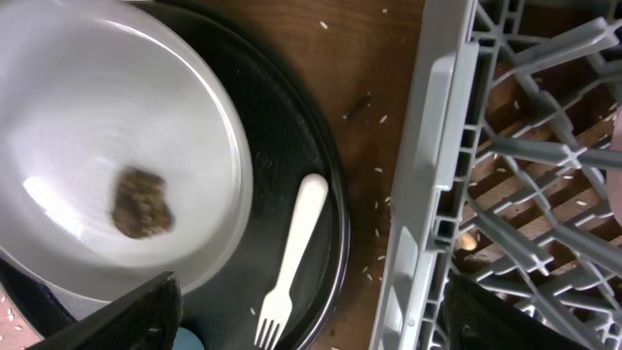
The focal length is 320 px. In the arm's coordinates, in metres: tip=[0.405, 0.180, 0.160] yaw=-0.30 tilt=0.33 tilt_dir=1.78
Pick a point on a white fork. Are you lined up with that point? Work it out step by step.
White fork: at (314, 186)
Where the gripper would land: (342, 192)
Offset right in the picture ≈ -0.022 m
Offset up in the picture ≈ 0.004 m
Picture right, in the arm's axes = (cos(yaw), sin(yaw)) = (cos(-0.30), sin(-0.30)) = (0.955, -0.296)
Picture up, in the arm's axes = (-sin(yaw), cos(yaw)) = (0.296, 0.955)
Move = offset right * picture right + offset up * picture up = -0.022 * (0.955, -0.296) + 0.004 * (0.296, 0.955) = (-0.020, 0.010) m
New position = tip + move = (0.405, 0.180) + (-0.020, 0.010) = (0.385, 0.190) m
Distance to move = sqrt((-0.020)^2 + 0.010^2) = 0.022 m
Lined up (within 0.02 m)? 0.022 >= 0.02, so no
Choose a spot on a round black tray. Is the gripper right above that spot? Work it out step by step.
Round black tray: at (286, 126)
Where the gripper would land: (342, 192)
Offset right in the picture ≈ -0.046 m
Offset up in the picture ≈ 0.051 m
Picture right, in the arm's axes = (cos(yaw), sin(yaw)) = (cos(-0.30), sin(-0.30)) = (0.955, -0.296)
Picture up, in the arm's axes = (-sin(yaw), cos(yaw)) = (0.296, 0.955)
Move = offset right * picture right + offset up * picture up = -0.046 * (0.955, -0.296) + 0.051 * (0.296, 0.955) = (-0.029, 0.062) m
New position = tip + move = (0.405, 0.180) + (-0.029, 0.062) = (0.376, 0.242) m
Distance to move = sqrt((-0.029)^2 + 0.062^2) = 0.068 m
Lined up (within 0.02 m)? 0.068 >= 0.02, so no
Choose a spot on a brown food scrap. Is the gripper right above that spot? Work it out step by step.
Brown food scrap: at (143, 219)
Where the gripper would land: (342, 192)
Offset right in the picture ≈ -0.169 m
Offset up in the picture ≈ -0.027 m
Picture right, in the arm's axes = (cos(yaw), sin(yaw)) = (cos(-0.30), sin(-0.30)) = (0.955, -0.296)
Picture up, in the arm's axes = (-sin(yaw), cos(yaw)) = (0.296, 0.955)
Move = offset right * picture right + offset up * picture up = -0.169 * (0.955, -0.296) + (-0.027) * (0.296, 0.955) = (-0.169, 0.024) m
New position = tip + move = (0.405, 0.180) + (-0.169, 0.024) = (0.236, 0.204) m
Distance to move = sqrt((-0.169)^2 + 0.024^2) = 0.171 m
Lined up (within 0.02 m)? 0.171 >= 0.02, so no
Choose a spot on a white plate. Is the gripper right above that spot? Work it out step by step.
White plate: at (115, 102)
Where the gripper would land: (342, 192)
Offset right in the picture ≈ -0.178 m
Offset up in the picture ≈ 0.069 m
Picture right, in the arm's axes = (cos(yaw), sin(yaw)) = (cos(-0.30), sin(-0.30)) = (0.955, -0.296)
Picture up, in the arm's axes = (-sin(yaw), cos(yaw)) = (0.296, 0.955)
Move = offset right * picture right + offset up * picture up = -0.178 * (0.955, -0.296) + 0.069 * (0.296, 0.955) = (-0.150, 0.119) m
New position = tip + move = (0.405, 0.180) + (-0.150, 0.119) = (0.255, 0.299) m
Distance to move = sqrt((-0.150)^2 + 0.119^2) = 0.191 m
Lined up (within 0.02 m)? 0.191 >= 0.02, so no
